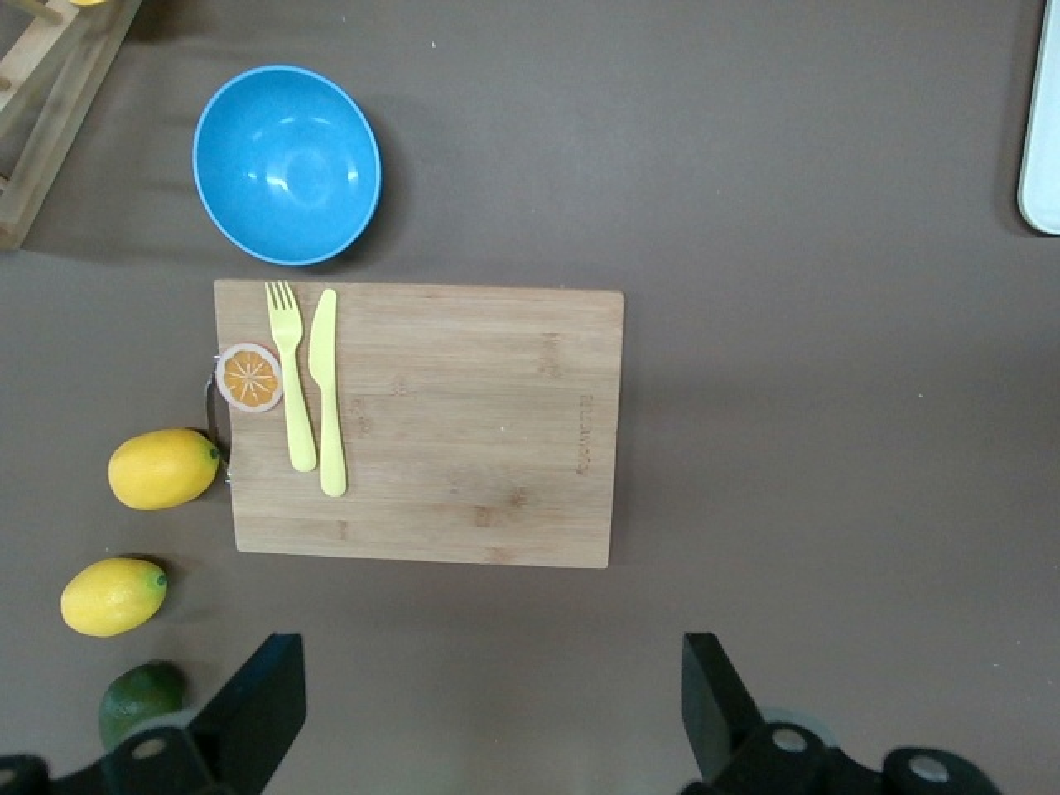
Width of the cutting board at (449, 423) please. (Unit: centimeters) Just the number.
32.7
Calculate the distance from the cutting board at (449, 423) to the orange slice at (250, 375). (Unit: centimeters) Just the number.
17.0
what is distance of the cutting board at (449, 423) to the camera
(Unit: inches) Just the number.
21.2
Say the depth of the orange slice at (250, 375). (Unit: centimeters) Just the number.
53.1
